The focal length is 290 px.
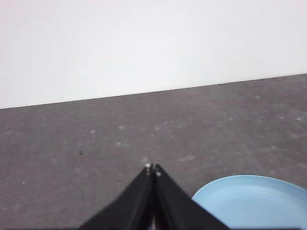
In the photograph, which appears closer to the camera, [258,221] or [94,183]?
[258,221]

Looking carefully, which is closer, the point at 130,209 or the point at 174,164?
the point at 130,209

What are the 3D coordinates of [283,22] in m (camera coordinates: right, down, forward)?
(0.388, -0.276, 0.859)

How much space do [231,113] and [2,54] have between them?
0.58m

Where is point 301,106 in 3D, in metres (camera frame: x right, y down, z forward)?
(0.380, -0.021, 0.740)

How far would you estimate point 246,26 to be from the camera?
83.6cm

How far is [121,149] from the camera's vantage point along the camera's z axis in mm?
576

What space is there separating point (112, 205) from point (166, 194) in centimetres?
1.9

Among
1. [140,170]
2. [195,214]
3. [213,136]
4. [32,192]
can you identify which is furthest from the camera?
[213,136]

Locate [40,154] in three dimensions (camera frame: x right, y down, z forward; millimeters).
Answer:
(-224, 77, 567)

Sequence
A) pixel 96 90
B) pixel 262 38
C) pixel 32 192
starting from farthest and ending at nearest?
pixel 262 38
pixel 96 90
pixel 32 192

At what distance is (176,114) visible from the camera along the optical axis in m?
0.72

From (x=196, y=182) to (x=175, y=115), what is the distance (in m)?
0.26

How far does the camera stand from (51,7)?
688 mm

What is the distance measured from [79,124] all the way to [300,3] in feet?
2.35

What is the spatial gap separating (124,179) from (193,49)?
48.1cm

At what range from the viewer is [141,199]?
3.77 inches

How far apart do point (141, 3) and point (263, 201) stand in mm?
551

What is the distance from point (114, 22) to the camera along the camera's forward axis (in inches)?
29.12

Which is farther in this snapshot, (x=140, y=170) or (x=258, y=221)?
(x=140, y=170)

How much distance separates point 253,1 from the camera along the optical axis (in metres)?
0.81

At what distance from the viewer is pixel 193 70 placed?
2.818 ft

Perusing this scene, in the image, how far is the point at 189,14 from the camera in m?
0.78
